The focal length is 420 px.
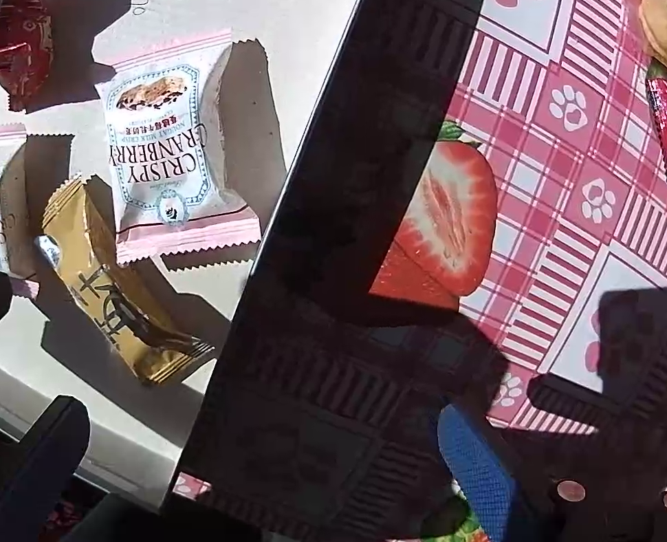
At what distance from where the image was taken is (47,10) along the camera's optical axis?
12.9 cm

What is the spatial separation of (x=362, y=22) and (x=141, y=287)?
136 mm

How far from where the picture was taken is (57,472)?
7.2 centimetres

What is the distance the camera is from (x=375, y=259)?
0.164 metres

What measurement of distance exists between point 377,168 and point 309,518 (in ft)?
0.593

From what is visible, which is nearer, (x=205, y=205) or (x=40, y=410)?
(x=205, y=205)

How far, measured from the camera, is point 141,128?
0.127m

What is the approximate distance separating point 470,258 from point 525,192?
35mm

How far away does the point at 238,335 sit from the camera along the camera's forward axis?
17.3 cm

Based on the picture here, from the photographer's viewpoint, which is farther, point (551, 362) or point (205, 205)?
point (551, 362)

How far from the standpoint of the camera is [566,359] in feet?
0.579

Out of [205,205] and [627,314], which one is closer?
[205,205]

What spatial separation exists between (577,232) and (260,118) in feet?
0.451

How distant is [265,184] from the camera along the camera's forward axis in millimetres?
154

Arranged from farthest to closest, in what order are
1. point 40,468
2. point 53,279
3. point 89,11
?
point 53,279 → point 89,11 → point 40,468

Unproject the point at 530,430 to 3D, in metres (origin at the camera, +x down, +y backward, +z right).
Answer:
(0.078, -0.188, 0.102)

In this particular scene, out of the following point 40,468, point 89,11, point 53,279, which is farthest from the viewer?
point 53,279

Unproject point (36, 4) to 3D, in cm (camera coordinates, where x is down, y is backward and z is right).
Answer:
(-11.1, -11.6, -11.4)

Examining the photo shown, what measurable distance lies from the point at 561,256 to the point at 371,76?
0.348ft

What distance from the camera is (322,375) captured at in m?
0.178

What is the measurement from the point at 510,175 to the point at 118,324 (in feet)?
0.547

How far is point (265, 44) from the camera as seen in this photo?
139mm

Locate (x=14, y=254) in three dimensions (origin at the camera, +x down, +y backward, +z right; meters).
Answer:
(-0.008, -0.146, -0.136)
